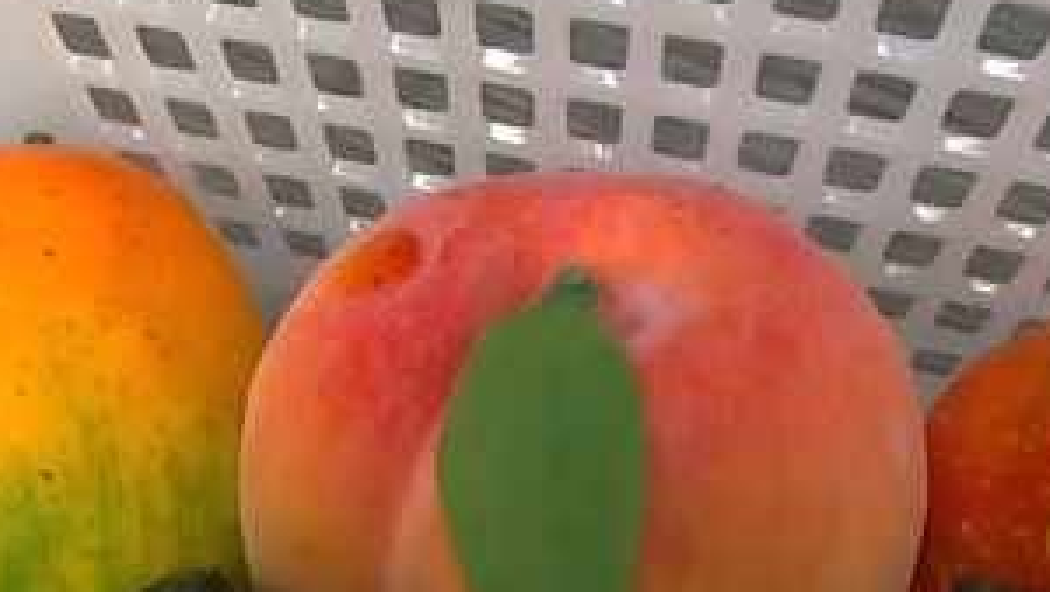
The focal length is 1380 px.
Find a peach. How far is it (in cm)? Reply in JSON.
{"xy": [775, 373], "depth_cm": 12.5}
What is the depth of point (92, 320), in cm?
15.3
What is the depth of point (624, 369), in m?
0.117
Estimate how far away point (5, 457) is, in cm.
14.7
